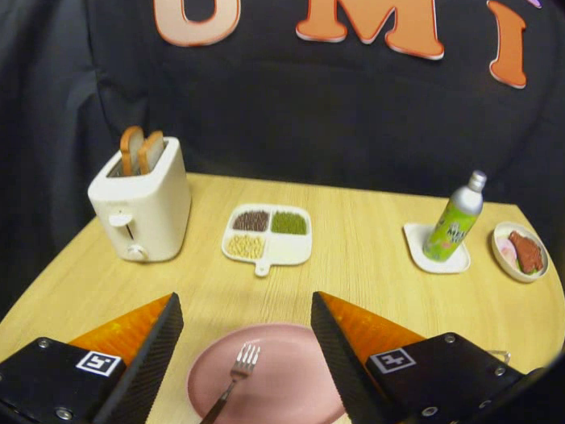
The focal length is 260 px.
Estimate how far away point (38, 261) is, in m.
0.685
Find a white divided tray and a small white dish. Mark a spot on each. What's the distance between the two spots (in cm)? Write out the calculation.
White divided tray: at (284, 247), depth: about 44.8 cm
Small white dish: at (417, 230), depth: about 45.8 cm
Difference across the image: about 28.6 cm
Depth difference = 45.8 - 44.8 = 1.0 cm
Total distance = sqrt(difference across the image^2 + depth difference^2) = sqrt(28.6^2 + 1.0^2) = 28.6 cm
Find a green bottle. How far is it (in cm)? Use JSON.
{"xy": [463, 206], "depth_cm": 31.0}
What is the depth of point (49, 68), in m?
0.539
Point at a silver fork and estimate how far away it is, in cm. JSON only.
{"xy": [242, 369], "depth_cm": 25.4}
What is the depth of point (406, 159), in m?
0.592
